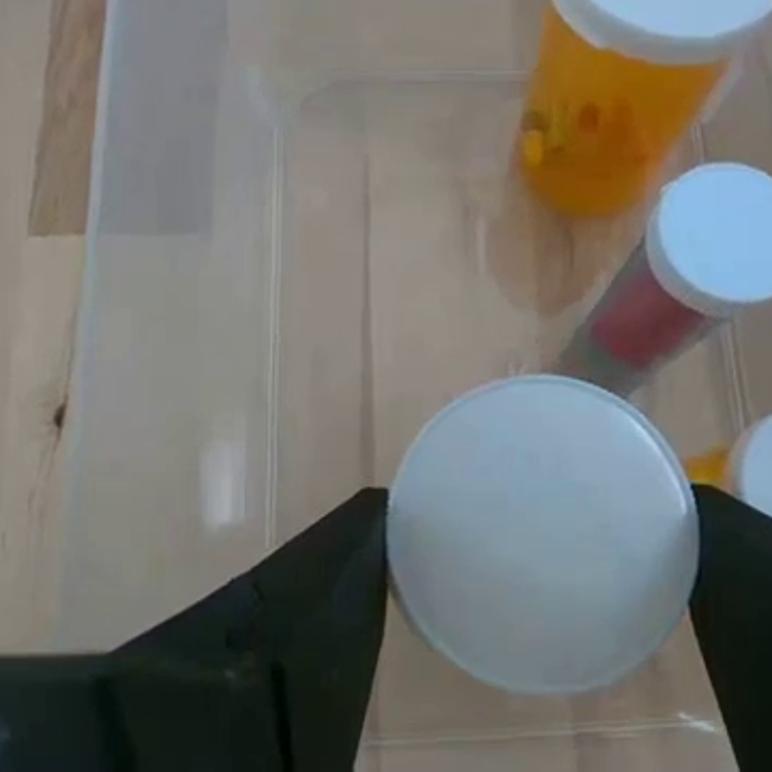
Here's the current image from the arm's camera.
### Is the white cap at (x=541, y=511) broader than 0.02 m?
yes

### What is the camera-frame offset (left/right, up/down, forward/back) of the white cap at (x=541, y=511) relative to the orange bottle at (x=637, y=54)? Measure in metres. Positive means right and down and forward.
[-0.022, 0.077, -0.030]

